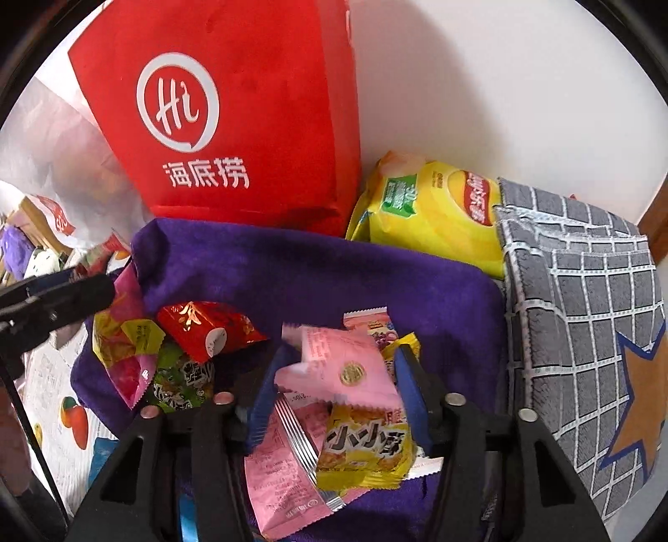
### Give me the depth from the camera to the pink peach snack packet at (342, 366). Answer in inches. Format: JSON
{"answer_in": 4.2}

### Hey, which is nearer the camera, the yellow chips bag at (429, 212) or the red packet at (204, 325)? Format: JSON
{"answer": "red packet"}

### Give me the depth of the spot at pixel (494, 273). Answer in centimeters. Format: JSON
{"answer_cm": 18.8}

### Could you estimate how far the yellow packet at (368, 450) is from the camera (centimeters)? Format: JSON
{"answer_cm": 9.9}

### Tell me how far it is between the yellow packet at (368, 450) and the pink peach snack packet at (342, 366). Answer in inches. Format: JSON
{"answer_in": 1.7}

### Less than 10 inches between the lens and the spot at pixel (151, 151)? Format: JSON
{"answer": true}

